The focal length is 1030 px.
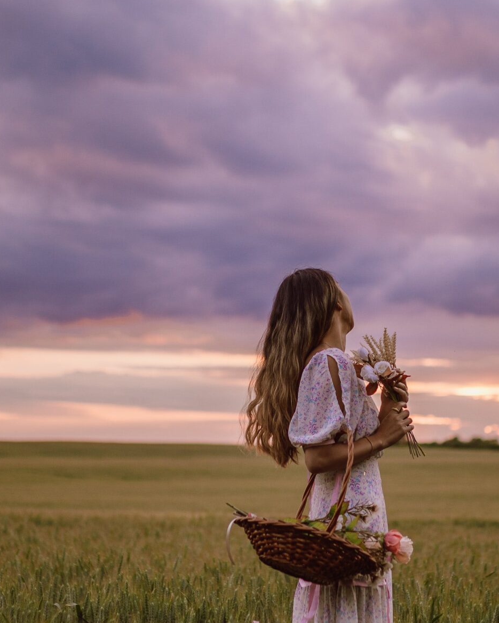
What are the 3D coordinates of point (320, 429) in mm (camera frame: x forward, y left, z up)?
(4735, -326, -532)

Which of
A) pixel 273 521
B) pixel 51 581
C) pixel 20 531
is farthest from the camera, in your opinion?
pixel 20 531

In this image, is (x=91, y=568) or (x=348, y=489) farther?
(x=91, y=568)

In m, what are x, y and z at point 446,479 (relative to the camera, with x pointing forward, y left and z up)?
(36.83, -7.00, -5.92)

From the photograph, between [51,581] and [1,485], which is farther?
[1,485]

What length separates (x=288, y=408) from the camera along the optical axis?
5.00m

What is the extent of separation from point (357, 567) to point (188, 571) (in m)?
6.24

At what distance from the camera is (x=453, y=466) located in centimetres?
4441

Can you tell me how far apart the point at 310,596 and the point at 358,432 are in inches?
33.4

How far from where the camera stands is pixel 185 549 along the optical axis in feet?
42.9

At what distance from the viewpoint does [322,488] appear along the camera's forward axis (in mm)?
5092

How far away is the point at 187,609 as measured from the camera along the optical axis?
677 centimetres

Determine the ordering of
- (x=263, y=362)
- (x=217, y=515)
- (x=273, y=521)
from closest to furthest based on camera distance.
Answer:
(x=273, y=521) → (x=263, y=362) → (x=217, y=515)

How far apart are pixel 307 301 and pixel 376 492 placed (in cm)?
96

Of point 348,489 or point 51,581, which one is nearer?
point 348,489

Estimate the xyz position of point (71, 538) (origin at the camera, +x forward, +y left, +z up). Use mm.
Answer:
(14660, 2373, -3042)

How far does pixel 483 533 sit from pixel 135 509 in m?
8.44

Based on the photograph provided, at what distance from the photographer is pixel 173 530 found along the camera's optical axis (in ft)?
53.0

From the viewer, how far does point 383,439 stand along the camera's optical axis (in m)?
4.57

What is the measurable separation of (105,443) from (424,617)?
178 ft

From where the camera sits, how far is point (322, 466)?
478 centimetres

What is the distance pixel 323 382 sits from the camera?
473 cm

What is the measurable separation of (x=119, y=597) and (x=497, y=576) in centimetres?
414
